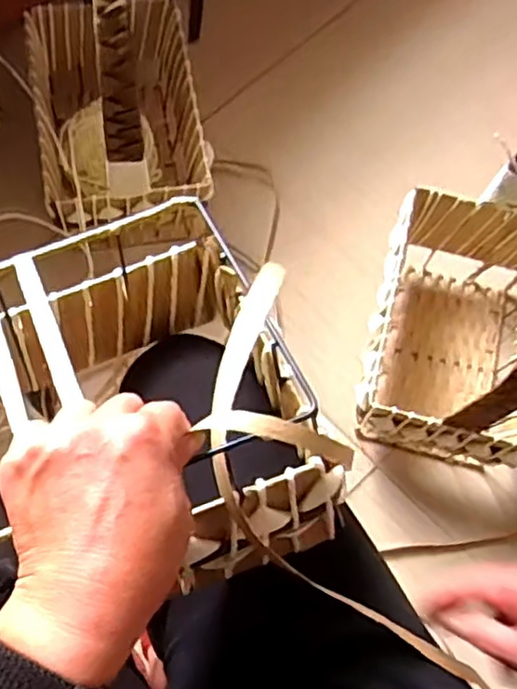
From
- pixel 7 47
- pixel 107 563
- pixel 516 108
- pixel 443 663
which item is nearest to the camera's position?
pixel 107 563

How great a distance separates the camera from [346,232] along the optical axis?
115.0cm

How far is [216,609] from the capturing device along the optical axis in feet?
1.45

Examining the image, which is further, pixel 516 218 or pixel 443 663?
pixel 516 218

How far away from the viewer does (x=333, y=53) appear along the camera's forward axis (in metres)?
1.32

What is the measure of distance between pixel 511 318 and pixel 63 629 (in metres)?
1.00

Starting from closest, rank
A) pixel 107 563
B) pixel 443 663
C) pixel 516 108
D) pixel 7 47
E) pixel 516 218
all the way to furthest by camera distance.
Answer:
pixel 107 563, pixel 443 663, pixel 516 218, pixel 516 108, pixel 7 47

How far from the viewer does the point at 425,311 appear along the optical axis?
110.2 cm

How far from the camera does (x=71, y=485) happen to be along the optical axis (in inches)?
10.33

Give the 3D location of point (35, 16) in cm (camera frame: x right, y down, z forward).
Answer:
(-34.6, -48.8, 109.5)

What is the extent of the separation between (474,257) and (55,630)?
0.97 metres

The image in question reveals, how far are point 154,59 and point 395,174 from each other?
43.8 cm

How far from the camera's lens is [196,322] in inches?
22.76

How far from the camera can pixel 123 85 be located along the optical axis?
2.582 ft

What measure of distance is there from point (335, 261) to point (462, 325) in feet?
0.73

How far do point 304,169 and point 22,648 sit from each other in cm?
109.3

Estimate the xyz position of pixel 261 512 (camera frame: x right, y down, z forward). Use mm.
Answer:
(2, 102, 392)

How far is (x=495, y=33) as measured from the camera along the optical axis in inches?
51.76

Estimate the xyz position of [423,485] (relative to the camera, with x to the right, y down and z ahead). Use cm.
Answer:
(24.4, 21.7, 100.9)

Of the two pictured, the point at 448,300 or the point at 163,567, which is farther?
the point at 448,300

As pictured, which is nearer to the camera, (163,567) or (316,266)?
(163,567)

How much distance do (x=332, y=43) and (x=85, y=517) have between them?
1240 millimetres

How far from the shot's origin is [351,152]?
125.0cm
